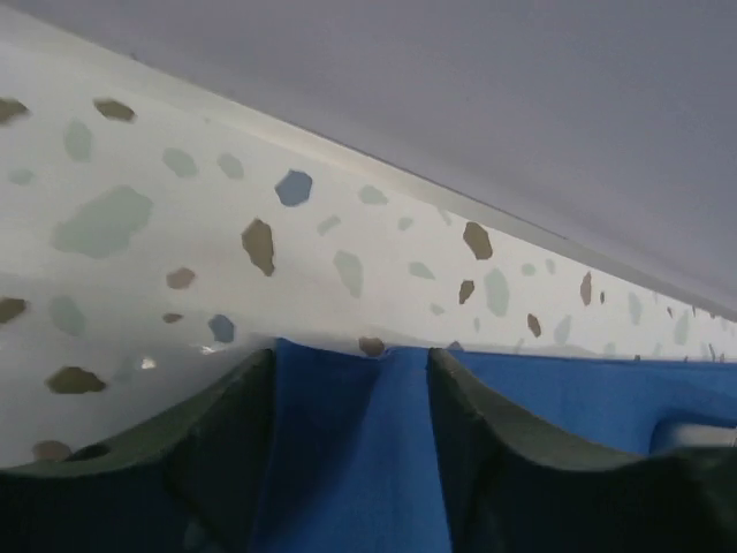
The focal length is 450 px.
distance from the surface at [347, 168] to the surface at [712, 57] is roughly 12.2 cm
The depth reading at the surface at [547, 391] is 22.1 cm.
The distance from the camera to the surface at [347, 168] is 18.0 cm.
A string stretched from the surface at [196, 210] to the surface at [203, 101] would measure 3.8 cm.
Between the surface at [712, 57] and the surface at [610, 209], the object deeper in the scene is the surface at [610, 209].
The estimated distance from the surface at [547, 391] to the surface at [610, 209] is 9.9 cm.
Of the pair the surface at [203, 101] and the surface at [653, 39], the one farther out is the surface at [203, 101].
